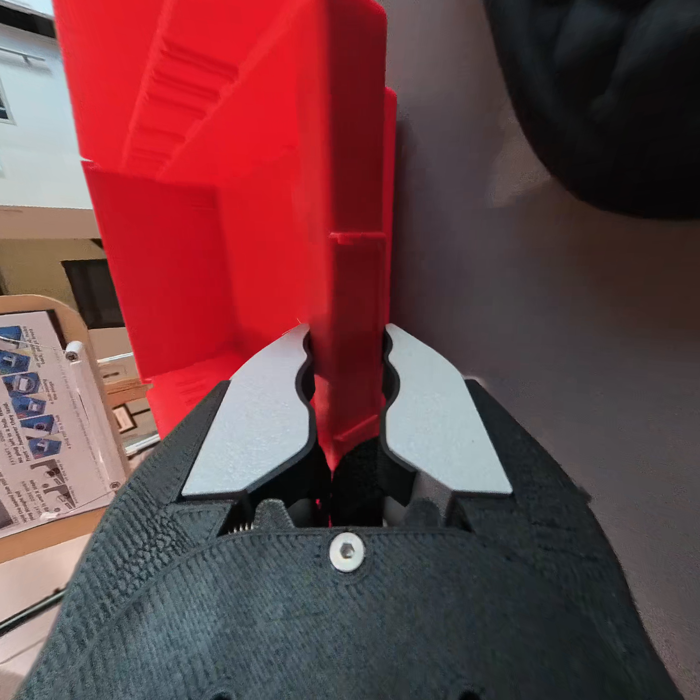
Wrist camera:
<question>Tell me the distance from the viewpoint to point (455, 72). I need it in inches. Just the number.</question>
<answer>4.0</answer>
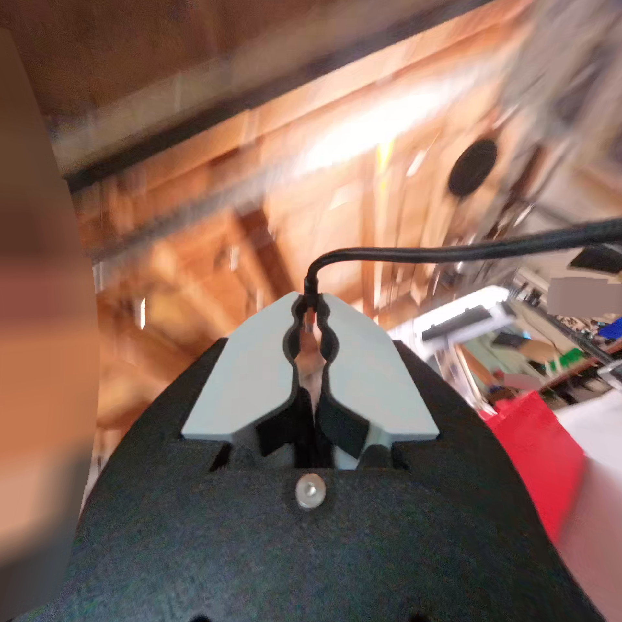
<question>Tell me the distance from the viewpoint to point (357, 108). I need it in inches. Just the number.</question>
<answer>74.6</answer>
